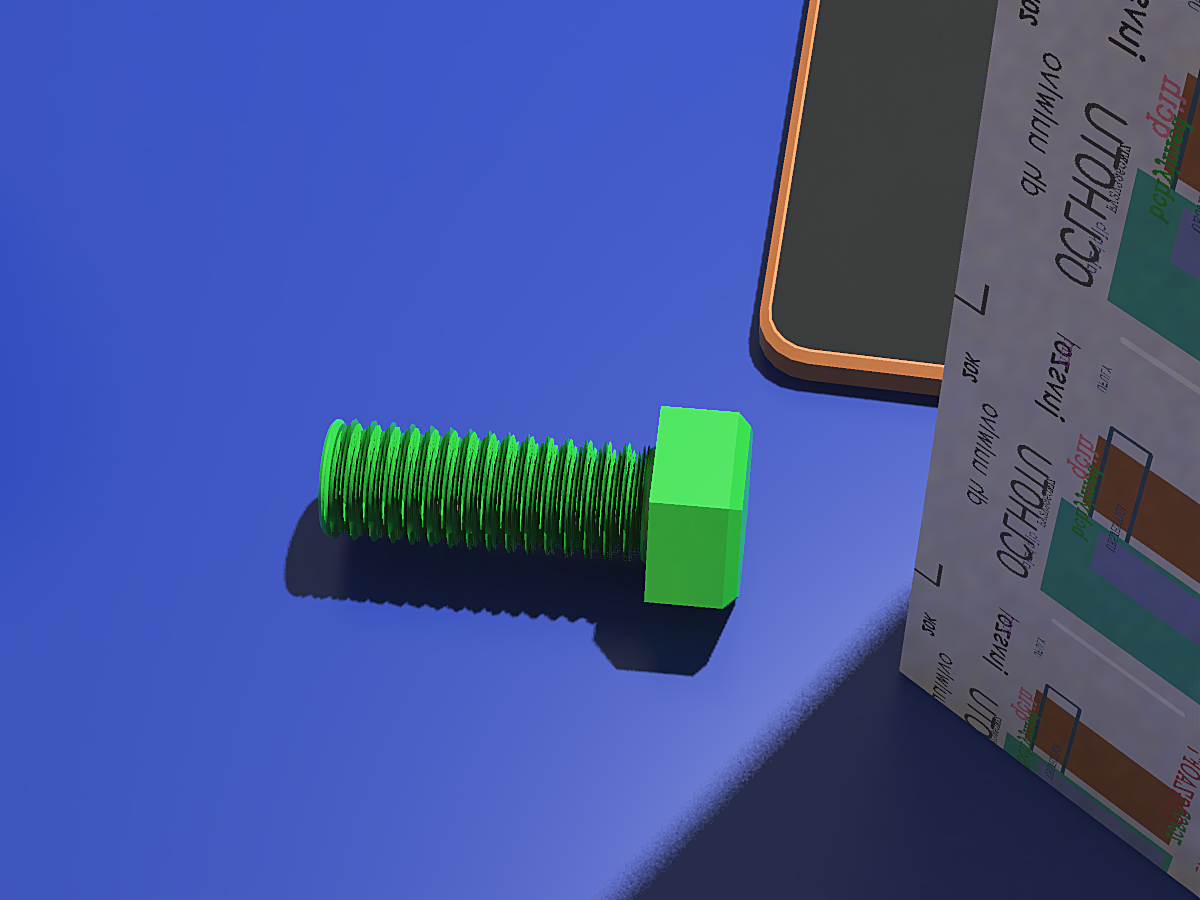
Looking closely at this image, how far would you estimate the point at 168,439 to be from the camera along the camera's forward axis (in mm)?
452

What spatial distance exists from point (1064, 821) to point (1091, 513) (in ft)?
0.26

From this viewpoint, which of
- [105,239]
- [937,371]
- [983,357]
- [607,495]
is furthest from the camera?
[105,239]

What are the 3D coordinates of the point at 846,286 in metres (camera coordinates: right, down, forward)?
(0.043, -0.028, 0.455)

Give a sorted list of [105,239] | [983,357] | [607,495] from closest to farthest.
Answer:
[983,357]
[607,495]
[105,239]

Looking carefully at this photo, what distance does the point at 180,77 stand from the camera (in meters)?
0.50

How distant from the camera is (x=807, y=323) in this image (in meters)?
0.45

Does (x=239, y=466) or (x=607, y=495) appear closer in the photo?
(x=607, y=495)

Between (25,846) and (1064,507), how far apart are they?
173mm

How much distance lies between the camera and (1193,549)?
336 mm

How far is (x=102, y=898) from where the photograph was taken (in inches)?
15.98

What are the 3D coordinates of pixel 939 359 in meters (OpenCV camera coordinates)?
(0.058, -0.015, 0.447)

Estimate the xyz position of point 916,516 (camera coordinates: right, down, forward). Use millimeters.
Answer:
(53, 11, 439)

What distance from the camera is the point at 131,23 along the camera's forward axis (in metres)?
0.50

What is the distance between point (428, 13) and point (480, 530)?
0.414 ft

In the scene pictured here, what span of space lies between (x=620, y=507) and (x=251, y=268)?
9.7cm

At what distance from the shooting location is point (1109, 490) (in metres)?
0.34

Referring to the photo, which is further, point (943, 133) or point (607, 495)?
point (943, 133)

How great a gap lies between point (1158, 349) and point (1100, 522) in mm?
42

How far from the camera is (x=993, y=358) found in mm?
340

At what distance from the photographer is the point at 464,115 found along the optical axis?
1.606 ft

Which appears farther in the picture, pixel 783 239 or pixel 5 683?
pixel 783 239
